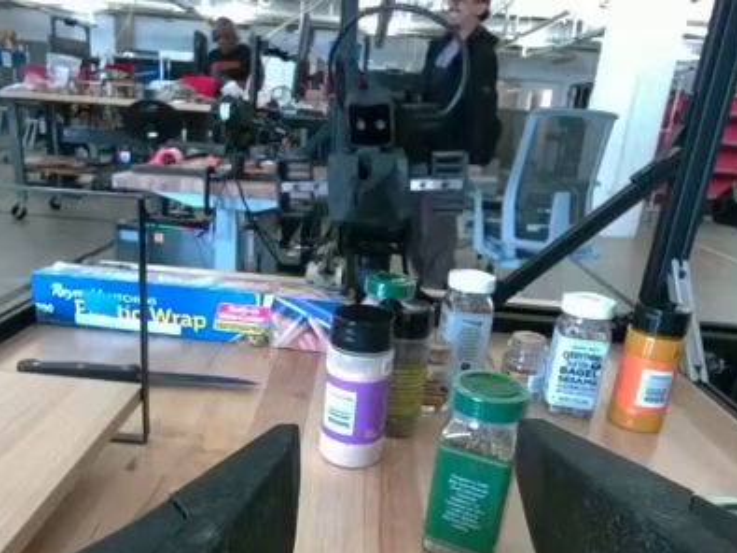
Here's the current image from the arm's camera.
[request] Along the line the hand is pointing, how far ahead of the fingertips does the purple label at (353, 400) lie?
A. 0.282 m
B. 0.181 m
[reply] A
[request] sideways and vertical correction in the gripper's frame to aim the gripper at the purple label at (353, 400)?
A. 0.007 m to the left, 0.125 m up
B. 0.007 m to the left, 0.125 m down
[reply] B
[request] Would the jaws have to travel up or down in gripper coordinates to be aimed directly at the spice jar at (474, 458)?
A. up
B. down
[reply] B
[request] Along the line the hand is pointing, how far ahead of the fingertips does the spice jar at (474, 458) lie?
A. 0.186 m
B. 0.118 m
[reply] A
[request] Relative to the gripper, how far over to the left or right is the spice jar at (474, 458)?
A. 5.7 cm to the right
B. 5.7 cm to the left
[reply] A
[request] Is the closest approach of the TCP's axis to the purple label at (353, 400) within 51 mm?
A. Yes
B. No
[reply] B
